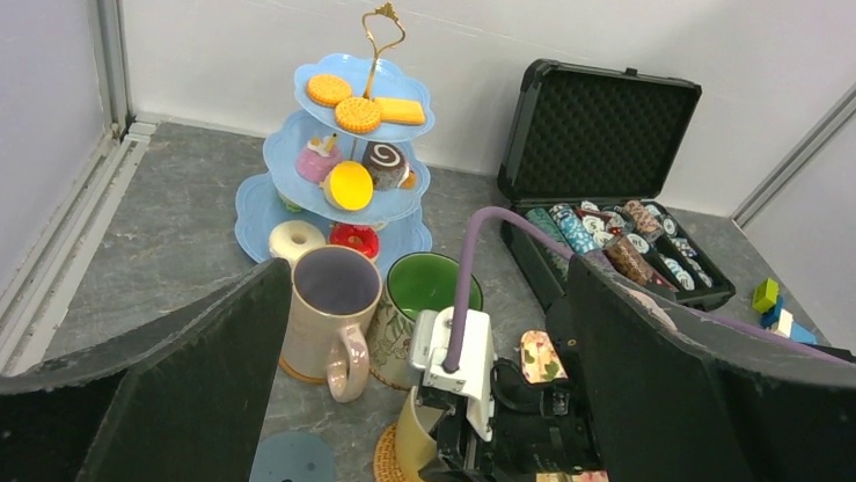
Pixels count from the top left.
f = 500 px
Q: Where should a robot be, left or right of the blue disc, to push it away from the side edge of the picture it's nearest?
A: Left
Q: Counting pixel columns from the left edge, does the blue disc come before the middle column?
A: Yes
